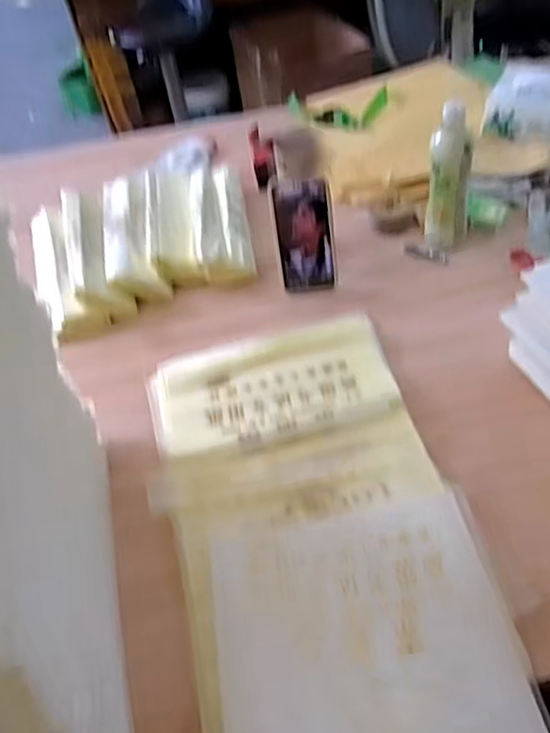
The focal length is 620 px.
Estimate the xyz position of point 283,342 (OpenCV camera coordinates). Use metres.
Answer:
(0.013, -0.032, 0.825)

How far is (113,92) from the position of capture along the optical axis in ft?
8.197

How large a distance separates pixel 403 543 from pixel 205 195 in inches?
26.99

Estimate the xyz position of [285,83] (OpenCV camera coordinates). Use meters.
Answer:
(0.042, -1.015, 2.247)

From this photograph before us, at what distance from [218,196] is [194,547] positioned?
623 mm

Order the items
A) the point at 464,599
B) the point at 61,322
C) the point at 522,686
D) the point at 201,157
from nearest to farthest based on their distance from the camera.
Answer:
the point at 522,686
the point at 464,599
the point at 61,322
the point at 201,157

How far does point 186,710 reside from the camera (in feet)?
1.811

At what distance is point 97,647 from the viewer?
54.5 cm

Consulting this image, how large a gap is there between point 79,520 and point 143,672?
15.3cm

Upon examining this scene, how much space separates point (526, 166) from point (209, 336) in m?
0.576

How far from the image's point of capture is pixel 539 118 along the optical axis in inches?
40.28

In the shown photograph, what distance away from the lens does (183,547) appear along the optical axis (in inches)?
25.17

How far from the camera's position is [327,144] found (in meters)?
1.155

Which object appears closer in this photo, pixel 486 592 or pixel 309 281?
pixel 486 592

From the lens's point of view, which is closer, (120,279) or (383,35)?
(120,279)

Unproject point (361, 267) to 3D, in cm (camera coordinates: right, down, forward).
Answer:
(12.8, -14.5, 90.0)

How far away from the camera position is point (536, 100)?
1015 millimetres

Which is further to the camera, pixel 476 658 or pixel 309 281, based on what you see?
pixel 309 281

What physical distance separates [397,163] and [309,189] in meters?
0.307

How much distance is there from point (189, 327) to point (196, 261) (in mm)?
99

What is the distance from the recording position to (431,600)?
555 mm

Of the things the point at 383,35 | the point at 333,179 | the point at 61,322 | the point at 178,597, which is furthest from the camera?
the point at 383,35

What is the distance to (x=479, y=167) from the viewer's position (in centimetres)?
102.2
